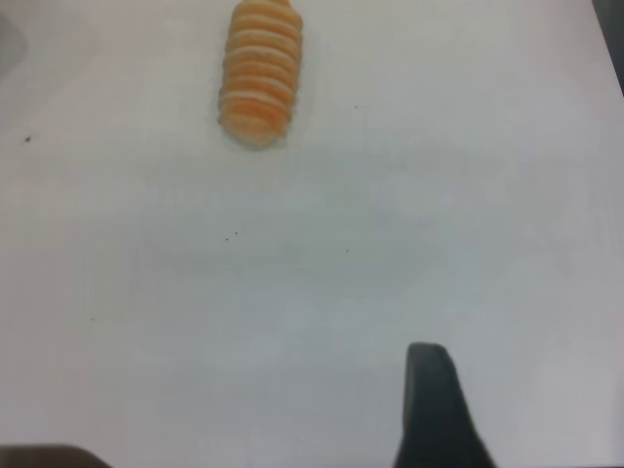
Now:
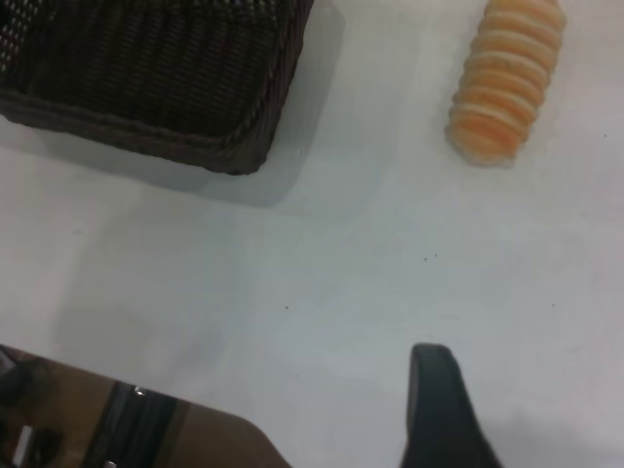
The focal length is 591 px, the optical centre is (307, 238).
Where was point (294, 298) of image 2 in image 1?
[100, 308]
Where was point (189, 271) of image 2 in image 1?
out of view
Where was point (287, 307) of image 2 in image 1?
[93, 319]
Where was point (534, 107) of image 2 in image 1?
[291, 90]
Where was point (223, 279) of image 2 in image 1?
[16, 308]
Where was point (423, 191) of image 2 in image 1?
[212, 181]
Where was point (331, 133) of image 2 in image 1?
[110, 146]
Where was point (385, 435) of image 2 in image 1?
[220, 415]
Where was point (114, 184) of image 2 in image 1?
out of view
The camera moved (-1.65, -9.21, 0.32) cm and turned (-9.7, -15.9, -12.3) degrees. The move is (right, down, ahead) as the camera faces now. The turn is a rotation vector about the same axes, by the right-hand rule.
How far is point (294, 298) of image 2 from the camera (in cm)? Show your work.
Match in image 1: (100, 308)
Lens distortion: small
Corrected for the turn = (100, 308) rotated by (9.7, 15.9, 12.3) degrees = (272, 181)
Disparity in y = 181 - 298 = -117 px
Pixels from centre = 181 - 238 = -57 px
Depth = (focal length * move down - pixels from centre * move ahead) / disparity = (591 * (-9.21) - (-57) * 0.32) / (-117) = (-5443.11 - (-18.24)) / (-117) = -5424.87 / (-117) = 46.4 cm
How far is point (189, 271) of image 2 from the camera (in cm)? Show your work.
Match in image 1: out of view, so can't triangulate
Depth ~ 48.5 cm
